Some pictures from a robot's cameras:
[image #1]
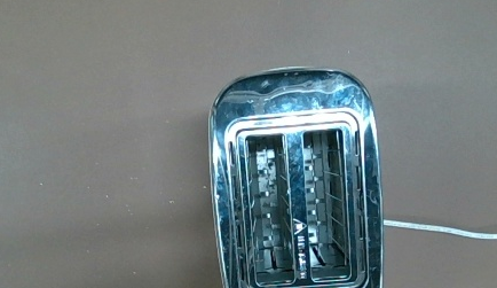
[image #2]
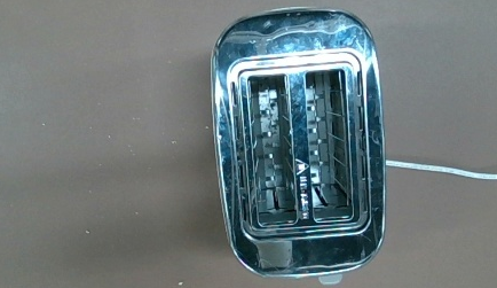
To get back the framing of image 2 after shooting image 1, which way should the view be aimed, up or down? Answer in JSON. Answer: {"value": "down"}
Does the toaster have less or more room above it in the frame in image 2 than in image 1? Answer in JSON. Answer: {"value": "less"}
